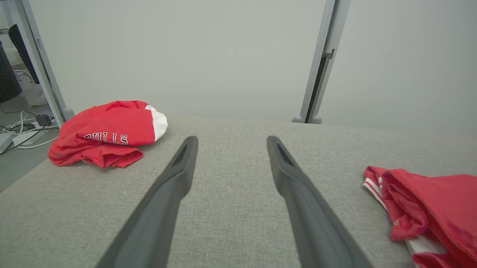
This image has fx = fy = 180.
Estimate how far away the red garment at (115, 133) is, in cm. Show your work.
Real span: about 17.4 cm
Edge pixels: (59, 135), (163, 133)
Span in pixels = sqrt((163 - 59)^2 + (135 - 133)^2) = 104 px
Depth = focal length * real span / span in pixels = 180 * 17.4 / 104 = 30.1 cm
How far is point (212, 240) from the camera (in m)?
0.18
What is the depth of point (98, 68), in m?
0.68
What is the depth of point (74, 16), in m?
0.59
